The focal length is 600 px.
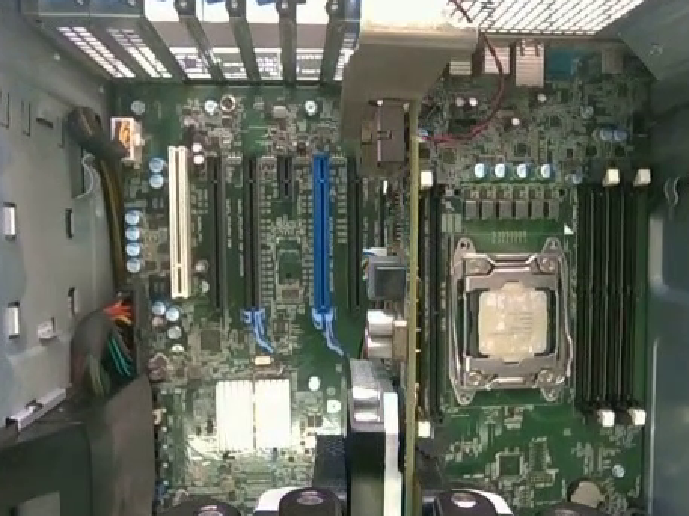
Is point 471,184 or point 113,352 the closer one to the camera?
point 113,352

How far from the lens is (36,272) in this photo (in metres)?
0.251

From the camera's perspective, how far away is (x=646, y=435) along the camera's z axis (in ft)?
1.226

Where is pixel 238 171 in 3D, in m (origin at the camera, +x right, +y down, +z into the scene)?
(-0.062, -0.051, 0.350)

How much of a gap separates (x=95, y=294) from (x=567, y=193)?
282 millimetres

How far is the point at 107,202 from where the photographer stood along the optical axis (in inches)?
13.19

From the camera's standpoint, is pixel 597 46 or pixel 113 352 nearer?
pixel 113 352

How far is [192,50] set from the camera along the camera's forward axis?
0.954 feet

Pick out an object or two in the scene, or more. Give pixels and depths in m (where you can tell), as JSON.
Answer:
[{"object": "processor socket", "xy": [513, 323], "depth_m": 0.360}, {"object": "gpu", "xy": [388, 352]}]

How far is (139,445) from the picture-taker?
0.990ft

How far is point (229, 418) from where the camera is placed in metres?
0.351

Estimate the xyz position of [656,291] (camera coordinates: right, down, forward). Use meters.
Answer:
(0.195, 0.021, 0.367)

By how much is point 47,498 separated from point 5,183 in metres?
0.121

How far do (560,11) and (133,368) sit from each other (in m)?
0.289

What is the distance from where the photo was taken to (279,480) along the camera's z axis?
1.176 feet

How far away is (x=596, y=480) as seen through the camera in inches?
14.77

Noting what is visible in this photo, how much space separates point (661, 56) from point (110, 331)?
0.315 metres
